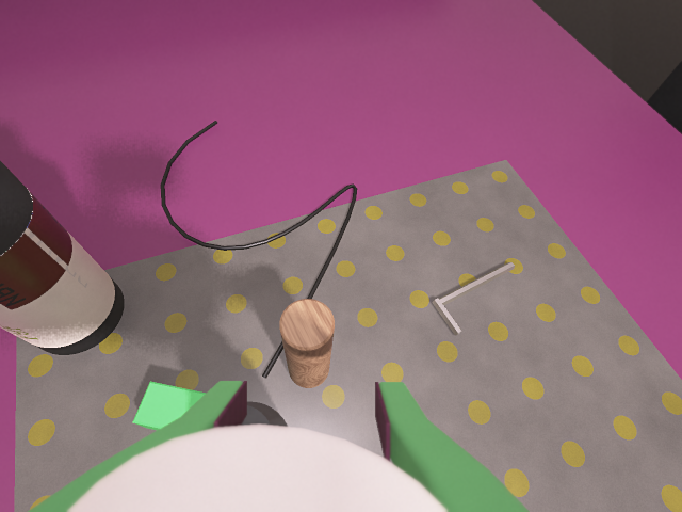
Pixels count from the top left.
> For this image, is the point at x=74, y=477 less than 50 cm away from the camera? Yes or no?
Yes
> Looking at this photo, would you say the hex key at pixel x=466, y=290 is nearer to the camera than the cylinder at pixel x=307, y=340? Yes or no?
No
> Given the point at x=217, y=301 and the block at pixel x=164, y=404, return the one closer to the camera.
It looks like the block at pixel x=164, y=404 is nearer.
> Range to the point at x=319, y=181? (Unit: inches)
About 13.3 in.
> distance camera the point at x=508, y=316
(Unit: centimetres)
28.3 cm, roughly.
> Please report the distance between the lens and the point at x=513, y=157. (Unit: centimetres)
36.7 cm, roughly.
